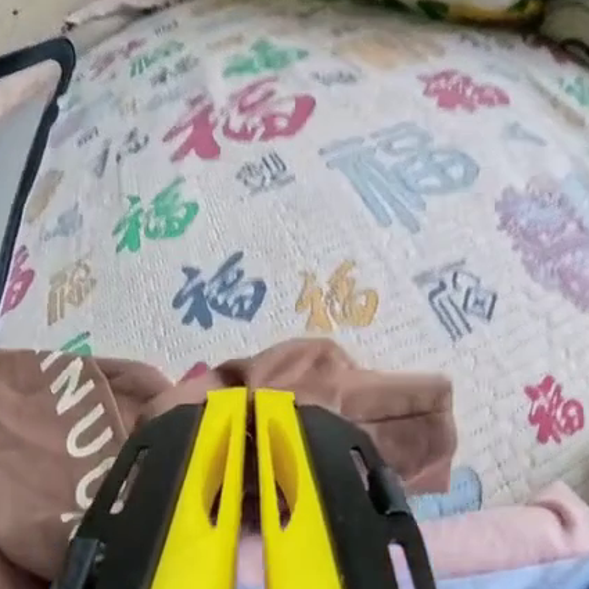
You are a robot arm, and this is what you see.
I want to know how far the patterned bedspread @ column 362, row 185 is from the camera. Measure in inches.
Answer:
~15 in
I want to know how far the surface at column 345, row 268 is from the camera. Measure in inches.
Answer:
~13 in
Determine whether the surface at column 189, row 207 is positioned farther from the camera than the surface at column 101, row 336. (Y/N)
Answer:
Y
